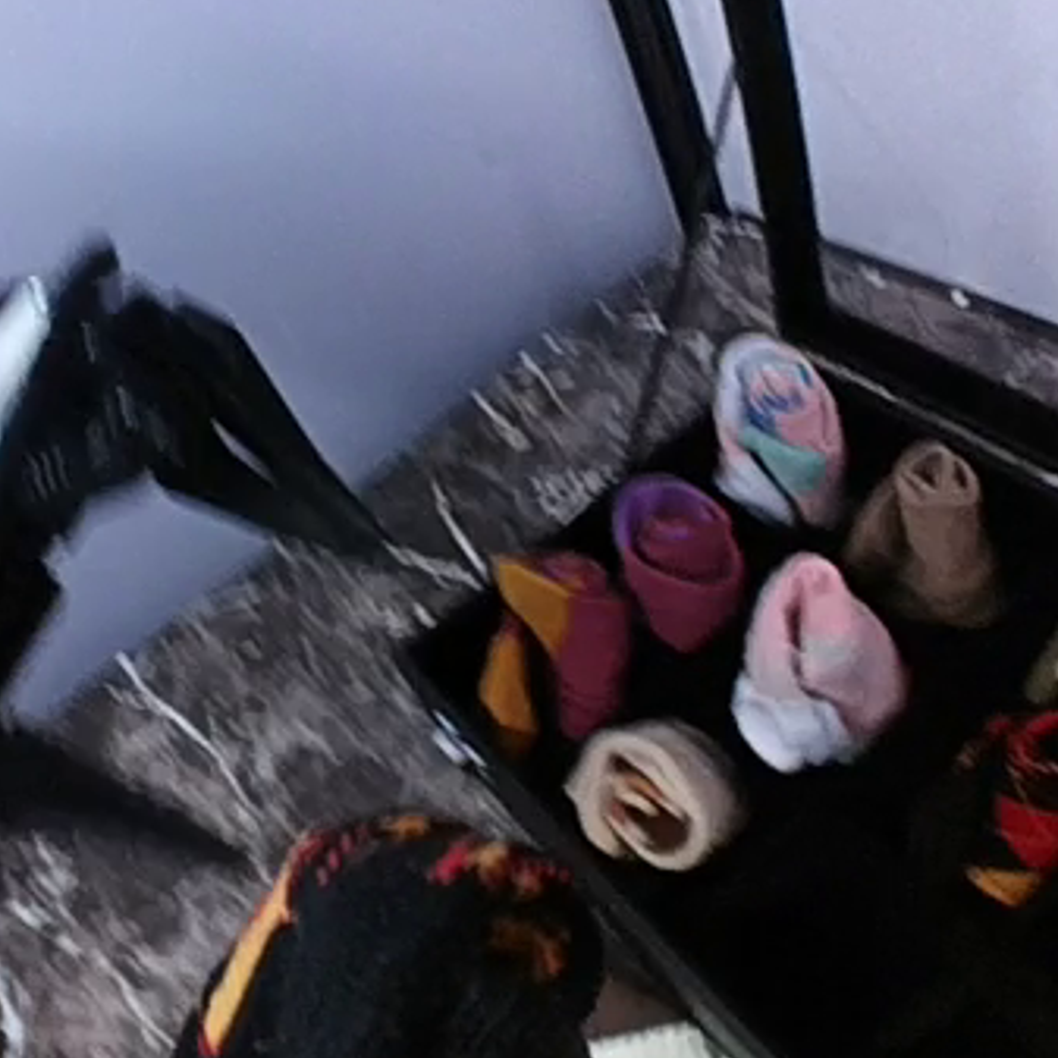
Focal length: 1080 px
open gripper how much for the sock at column 670, row 532? Answer in inches. Roughly is fine.
2 inches
Report the longest visible dimension of the sock at column 670, row 532. Answer in inches. Roughly is fine.
3 inches
Say the depth of the sock at column 670, row 532. Answer in inches. Roughly is fine.
17 inches
